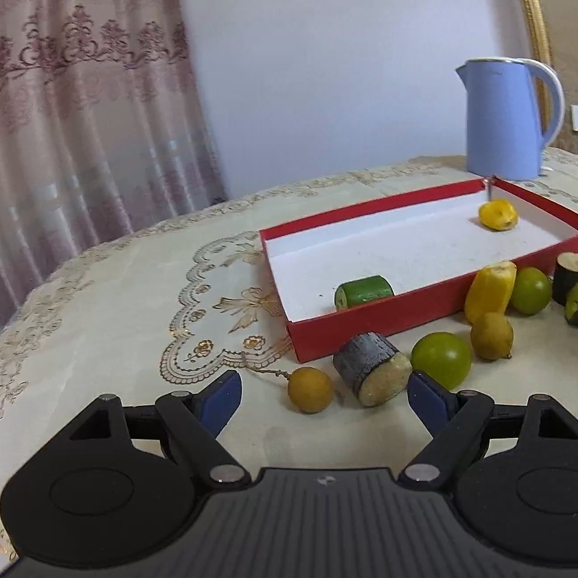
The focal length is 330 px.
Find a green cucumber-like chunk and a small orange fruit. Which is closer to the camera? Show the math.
Green cucumber-like chunk: at (364, 291), depth: about 22.2 cm
Small orange fruit: at (311, 389), depth: about 17.5 cm
Compare the depths: 17.5 < 22.2
Closer: small orange fruit
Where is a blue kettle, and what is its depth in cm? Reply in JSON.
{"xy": [508, 118], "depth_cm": 45.8}
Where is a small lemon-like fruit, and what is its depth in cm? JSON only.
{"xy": [491, 336], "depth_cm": 18.3}
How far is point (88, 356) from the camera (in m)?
0.266
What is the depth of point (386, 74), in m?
1.017
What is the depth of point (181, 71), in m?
1.018
